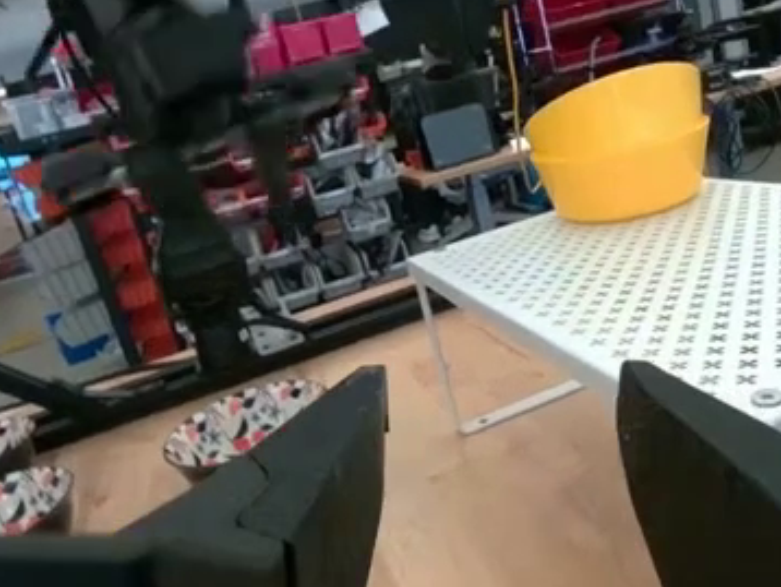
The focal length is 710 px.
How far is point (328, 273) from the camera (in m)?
2.637
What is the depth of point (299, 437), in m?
0.079
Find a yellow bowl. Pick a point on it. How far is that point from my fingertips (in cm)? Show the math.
Where the fingertips would meet: pixel (497, 392), depth: about 10.9 cm
Yellow bowl: pixel (620, 140), depth: about 42.9 cm
Ahead = object depth - fingertip depth = 42.9 - 10.9 = 32.0 cm
Right of the fingertips: about 10.6 cm
Down from the fingertips: about -9.8 cm
Distance = sqrt(ahead^2 + right^2 + down^2) = sqrt(32.0^2 + 10.6^2 + (-9.8)^2) = 35.1 cm
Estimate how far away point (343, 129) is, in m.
2.469
